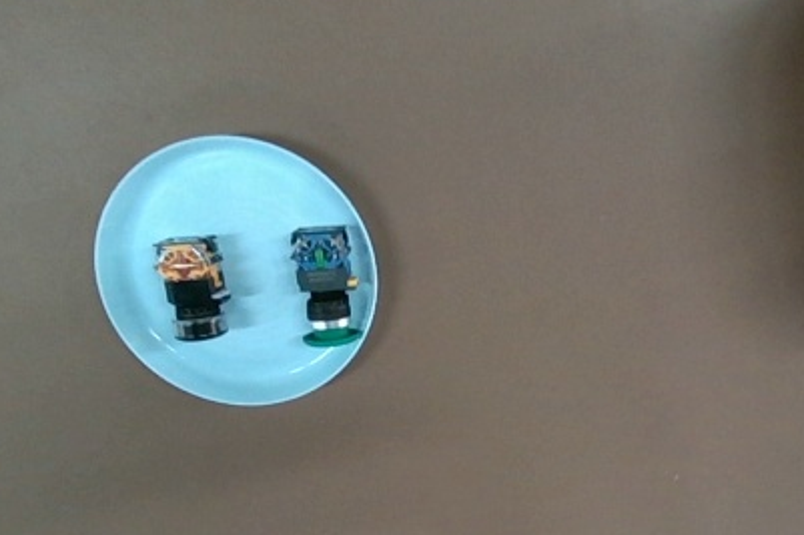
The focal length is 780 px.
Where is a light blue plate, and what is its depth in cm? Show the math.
Pixel: (237, 189)
Edges: (133, 169), (337, 373)
Size in the image = √((337 - 133)² + (373 - 169)²) = 288 px
True size ≈ 18.5 cm
Depth = focal length × true size / size in the image = 780 × 18.5 / 288 = 50.1 cm
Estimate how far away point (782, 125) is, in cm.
52.2
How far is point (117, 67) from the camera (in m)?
0.483
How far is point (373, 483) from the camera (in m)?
0.599
